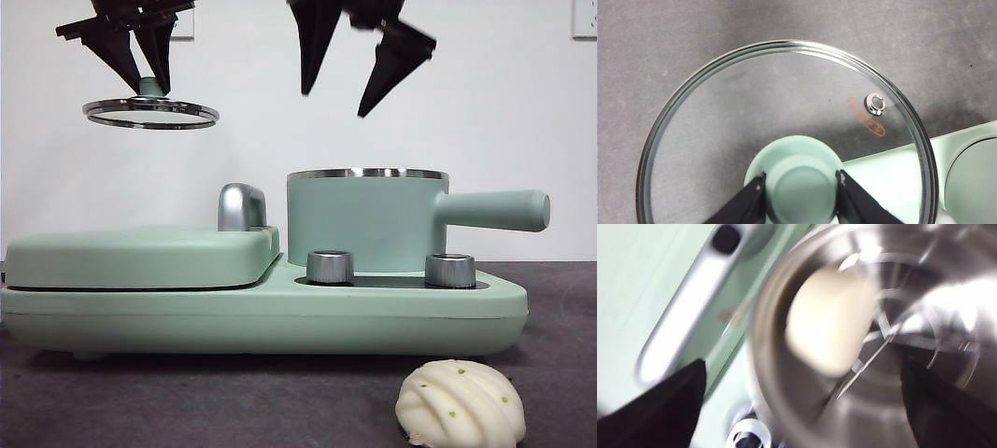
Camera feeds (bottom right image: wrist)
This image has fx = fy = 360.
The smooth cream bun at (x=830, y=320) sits 20.3 cm from the camera.
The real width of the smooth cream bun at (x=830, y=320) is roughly 4.7 cm.
